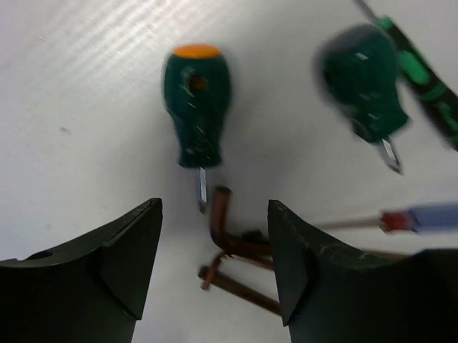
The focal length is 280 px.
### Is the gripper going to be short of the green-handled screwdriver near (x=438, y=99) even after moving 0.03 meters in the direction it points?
yep

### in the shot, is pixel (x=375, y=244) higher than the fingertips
nope

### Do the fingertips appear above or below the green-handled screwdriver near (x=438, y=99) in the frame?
below

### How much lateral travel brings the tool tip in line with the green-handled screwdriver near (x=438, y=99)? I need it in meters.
right by 0.124 meters

